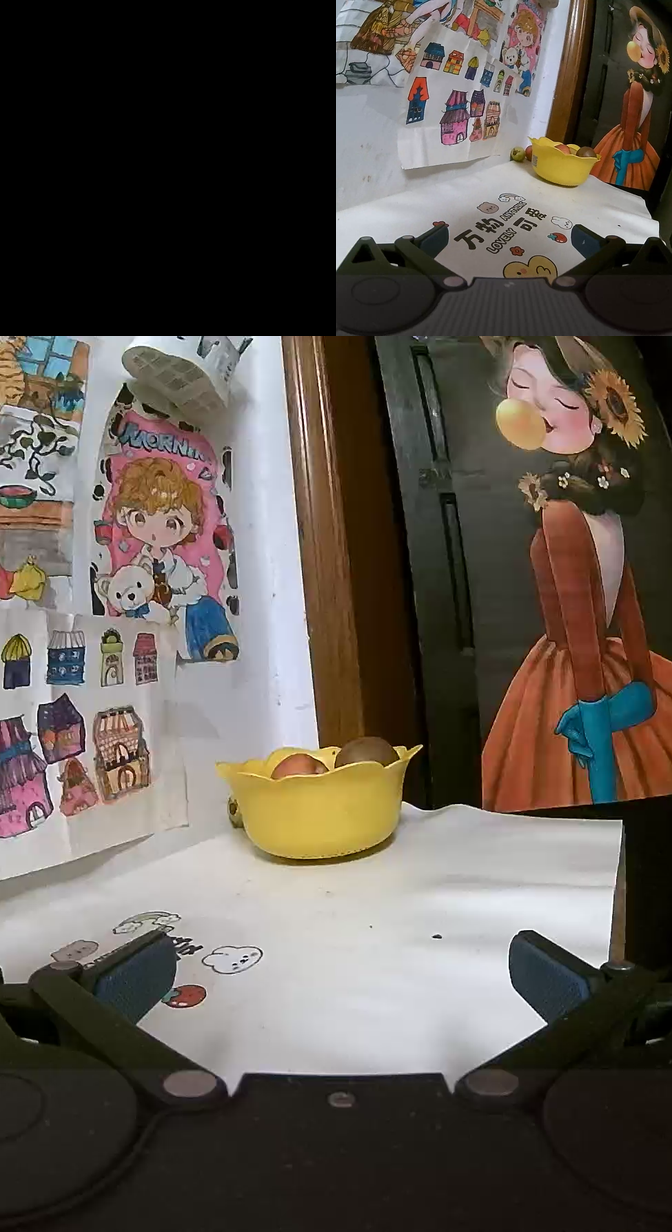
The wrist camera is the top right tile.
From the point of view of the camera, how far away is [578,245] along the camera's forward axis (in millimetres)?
119

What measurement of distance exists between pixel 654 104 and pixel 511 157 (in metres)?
1.016

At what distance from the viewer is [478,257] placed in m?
0.206

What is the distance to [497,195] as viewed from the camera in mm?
386

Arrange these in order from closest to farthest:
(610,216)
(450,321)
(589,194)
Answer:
(450,321) → (610,216) → (589,194)

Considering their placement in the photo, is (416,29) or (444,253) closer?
(444,253)

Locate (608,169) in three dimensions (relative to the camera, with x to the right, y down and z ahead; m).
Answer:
(0.606, 0.003, 0.994)

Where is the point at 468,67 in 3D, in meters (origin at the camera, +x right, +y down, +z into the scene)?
(-0.073, -0.209, 0.355)

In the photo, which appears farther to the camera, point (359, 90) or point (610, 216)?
point (610, 216)

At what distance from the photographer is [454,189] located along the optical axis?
0.370 metres

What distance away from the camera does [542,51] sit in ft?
2.174

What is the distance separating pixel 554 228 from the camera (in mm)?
300

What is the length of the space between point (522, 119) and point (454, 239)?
552 millimetres

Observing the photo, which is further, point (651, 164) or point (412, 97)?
point (651, 164)

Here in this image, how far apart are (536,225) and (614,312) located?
0.891 ft

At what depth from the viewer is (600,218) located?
14.43 inches

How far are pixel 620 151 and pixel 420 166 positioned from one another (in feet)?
3.439

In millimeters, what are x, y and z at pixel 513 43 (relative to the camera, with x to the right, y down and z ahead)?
(26, -363, 474)

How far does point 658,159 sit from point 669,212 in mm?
497

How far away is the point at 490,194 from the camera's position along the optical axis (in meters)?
0.383

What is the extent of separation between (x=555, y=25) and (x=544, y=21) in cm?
11.0

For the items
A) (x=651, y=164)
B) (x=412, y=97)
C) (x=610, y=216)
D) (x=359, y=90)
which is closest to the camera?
(x=359, y=90)

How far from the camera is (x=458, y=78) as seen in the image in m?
0.348
